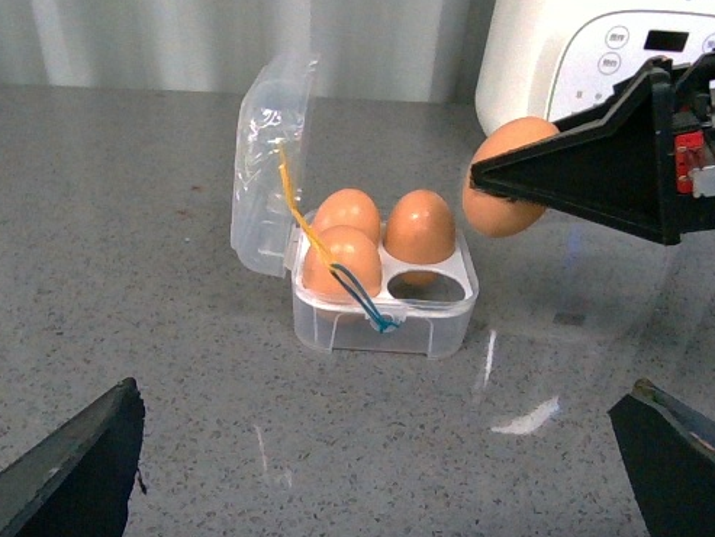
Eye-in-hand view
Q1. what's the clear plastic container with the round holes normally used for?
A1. it's for storing and carrying eggs so they don't roll around or break.

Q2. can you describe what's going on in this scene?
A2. a black robot gripper is holding a brown egg next to a small clear plastic egg container on a speckled grey surface. the container's lid is open, with more eggs sitting inside and a yellow and blue strip hanging across it. a white appliance with buttons and a small display stands behind the gripper.

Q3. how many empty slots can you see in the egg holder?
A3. there's one empty slot, at the front right.

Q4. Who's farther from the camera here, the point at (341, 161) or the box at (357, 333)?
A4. the point at (341, 161)

